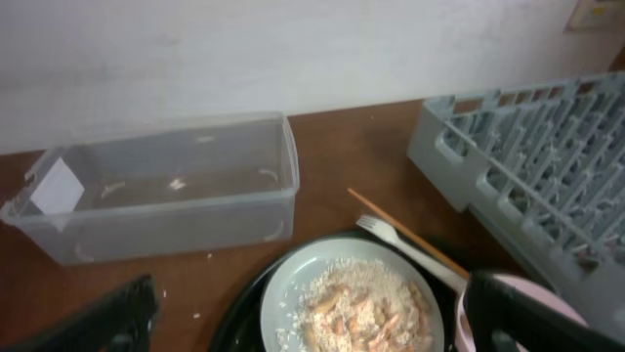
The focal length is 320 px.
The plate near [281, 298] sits 33.9 cm from the camera.
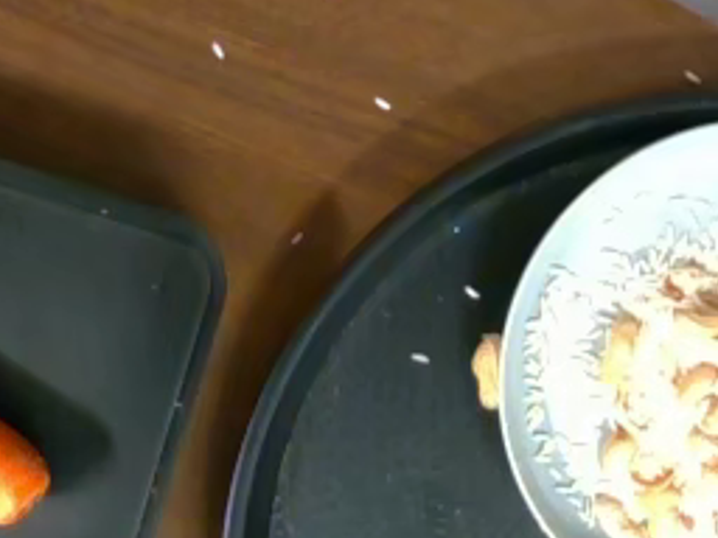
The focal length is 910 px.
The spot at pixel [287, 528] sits 34.4 cm from the camera.
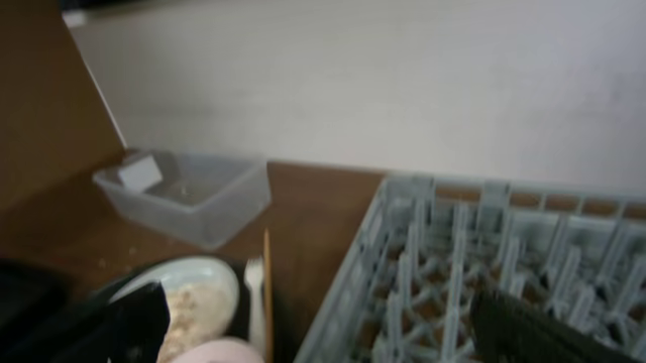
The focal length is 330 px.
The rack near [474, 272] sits 40.9 cm from the camera.
